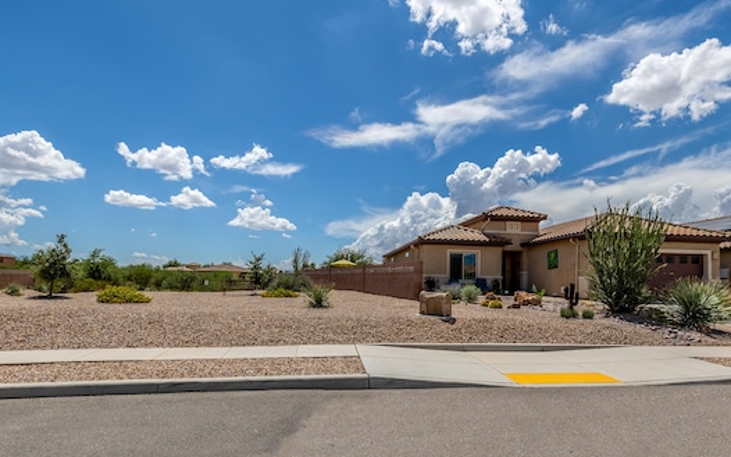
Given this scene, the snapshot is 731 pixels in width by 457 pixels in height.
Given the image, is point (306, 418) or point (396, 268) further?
point (396, 268)

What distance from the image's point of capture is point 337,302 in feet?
64.5

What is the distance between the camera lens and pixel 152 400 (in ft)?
21.8

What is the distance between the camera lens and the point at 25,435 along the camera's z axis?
5.21m

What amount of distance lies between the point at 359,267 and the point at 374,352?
65.0ft

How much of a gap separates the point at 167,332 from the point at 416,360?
566 centimetres

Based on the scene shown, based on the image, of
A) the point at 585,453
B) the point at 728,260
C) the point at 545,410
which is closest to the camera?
the point at 585,453

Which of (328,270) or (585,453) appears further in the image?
(328,270)

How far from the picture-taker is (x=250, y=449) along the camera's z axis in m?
5.00

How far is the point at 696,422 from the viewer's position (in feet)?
20.6

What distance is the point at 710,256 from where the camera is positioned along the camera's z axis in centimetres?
2377

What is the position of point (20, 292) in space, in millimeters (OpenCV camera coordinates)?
(-15609, 2906, 22196)

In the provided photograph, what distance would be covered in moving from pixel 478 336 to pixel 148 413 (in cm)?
747

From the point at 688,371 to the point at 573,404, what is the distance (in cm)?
364

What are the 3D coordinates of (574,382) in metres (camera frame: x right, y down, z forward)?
(3.27, 2.43, 8.21)

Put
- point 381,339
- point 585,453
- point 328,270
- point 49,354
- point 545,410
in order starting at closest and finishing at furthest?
point 585,453
point 545,410
point 49,354
point 381,339
point 328,270

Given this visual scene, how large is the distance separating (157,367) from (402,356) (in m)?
4.33

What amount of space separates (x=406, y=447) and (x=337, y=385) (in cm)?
251

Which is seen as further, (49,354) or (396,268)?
(396,268)

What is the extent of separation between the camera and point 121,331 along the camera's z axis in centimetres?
1117

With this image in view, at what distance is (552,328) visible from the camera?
1251cm

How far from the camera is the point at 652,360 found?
10217 mm

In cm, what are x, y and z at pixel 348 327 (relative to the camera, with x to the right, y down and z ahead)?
(-41, 229, 1179)
